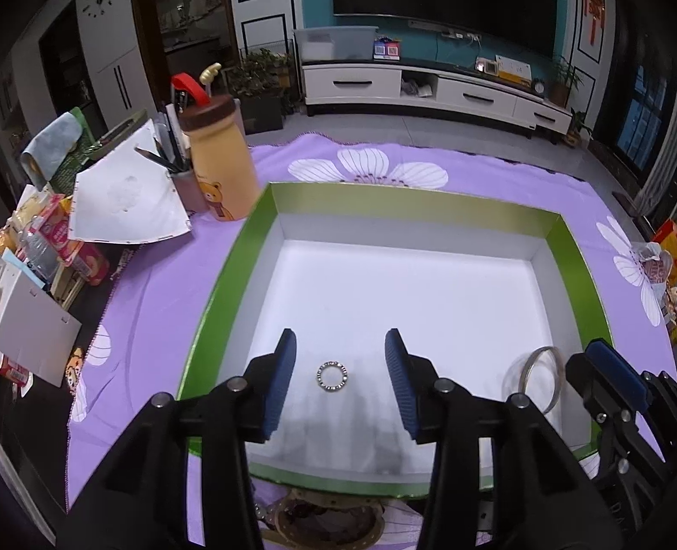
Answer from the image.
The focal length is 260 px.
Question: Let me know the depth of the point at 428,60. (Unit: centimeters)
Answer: 133.4cm.

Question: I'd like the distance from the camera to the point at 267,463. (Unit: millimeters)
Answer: 145mm.

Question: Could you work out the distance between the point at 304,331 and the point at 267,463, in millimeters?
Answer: 109mm.

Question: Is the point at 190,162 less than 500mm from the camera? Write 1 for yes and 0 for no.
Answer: 1

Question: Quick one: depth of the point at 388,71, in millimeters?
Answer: 1223mm.

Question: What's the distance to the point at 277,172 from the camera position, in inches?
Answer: 13.7in.

